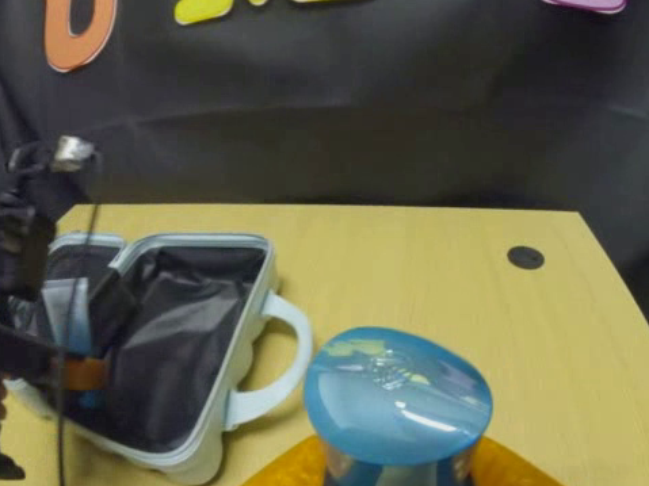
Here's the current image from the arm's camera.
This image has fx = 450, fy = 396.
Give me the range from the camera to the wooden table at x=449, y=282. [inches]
22.6 inches
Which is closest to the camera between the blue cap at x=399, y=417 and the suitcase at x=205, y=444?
the blue cap
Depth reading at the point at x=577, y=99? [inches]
23.6 inches
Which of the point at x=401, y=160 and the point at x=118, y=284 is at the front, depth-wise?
the point at x=118, y=284
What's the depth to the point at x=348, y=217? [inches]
29.4 inches
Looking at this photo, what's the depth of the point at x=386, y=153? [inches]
28.5 inches
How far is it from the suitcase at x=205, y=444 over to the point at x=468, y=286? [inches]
15.6 inches
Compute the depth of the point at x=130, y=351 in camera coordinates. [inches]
19.3 inches
